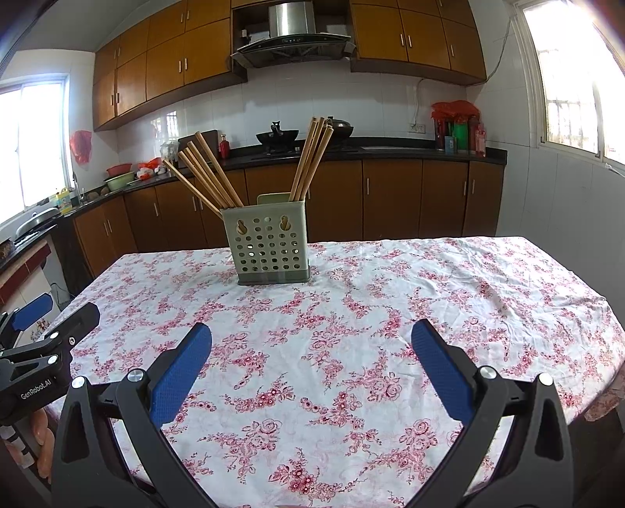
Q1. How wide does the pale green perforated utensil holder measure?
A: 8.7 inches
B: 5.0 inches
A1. B

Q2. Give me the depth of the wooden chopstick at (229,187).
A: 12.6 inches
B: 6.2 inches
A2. A

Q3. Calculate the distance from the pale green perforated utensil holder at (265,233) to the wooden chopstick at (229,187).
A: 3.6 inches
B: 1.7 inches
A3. A

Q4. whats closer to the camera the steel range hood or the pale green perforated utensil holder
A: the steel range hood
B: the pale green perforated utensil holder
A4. B

